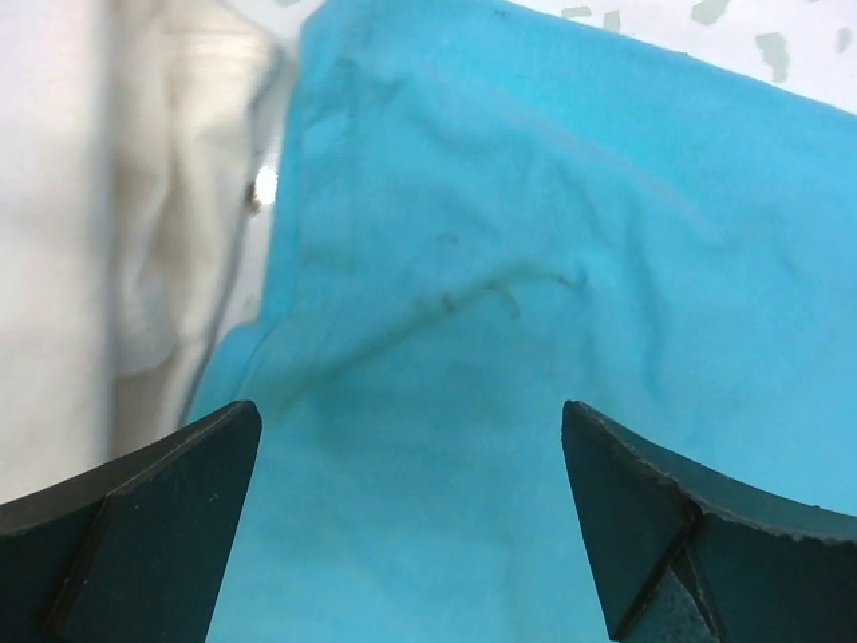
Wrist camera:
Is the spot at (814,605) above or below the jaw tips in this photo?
below
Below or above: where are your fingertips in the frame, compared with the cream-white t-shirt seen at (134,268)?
below
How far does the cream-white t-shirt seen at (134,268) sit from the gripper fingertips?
9.4 cm
